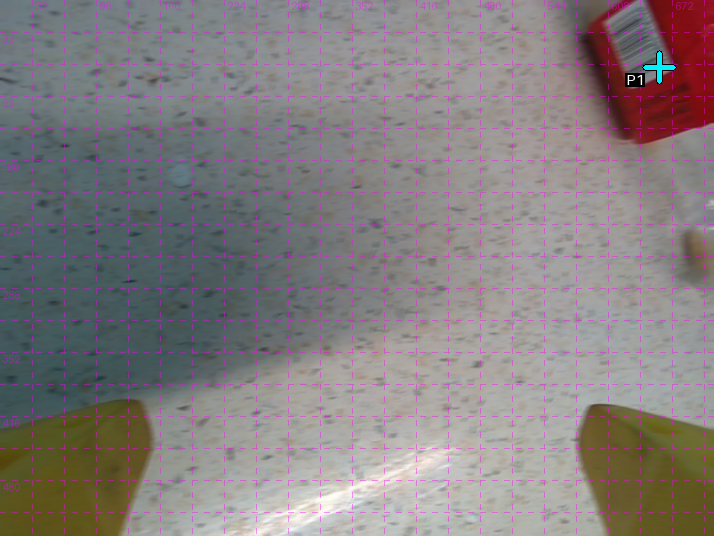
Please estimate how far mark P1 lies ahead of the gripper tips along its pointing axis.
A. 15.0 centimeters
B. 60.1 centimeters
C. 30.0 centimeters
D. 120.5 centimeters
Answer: A.
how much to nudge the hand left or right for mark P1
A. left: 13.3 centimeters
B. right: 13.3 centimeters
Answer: B.
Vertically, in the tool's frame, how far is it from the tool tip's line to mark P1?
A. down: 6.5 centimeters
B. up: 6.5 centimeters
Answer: B.
